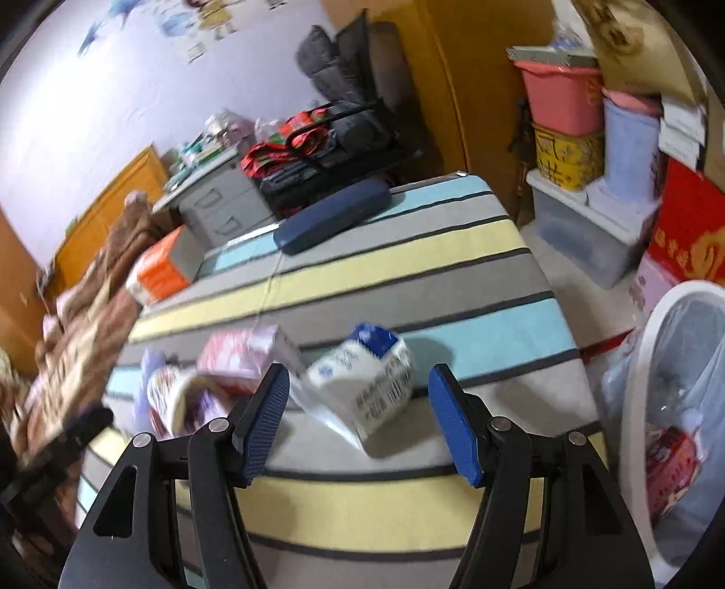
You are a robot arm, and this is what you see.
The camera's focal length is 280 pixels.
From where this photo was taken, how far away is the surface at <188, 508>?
0.148 m

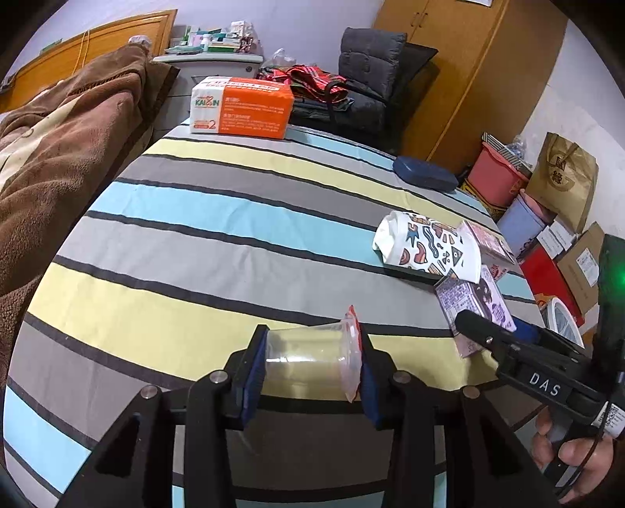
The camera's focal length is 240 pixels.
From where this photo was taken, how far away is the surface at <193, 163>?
0.205 m

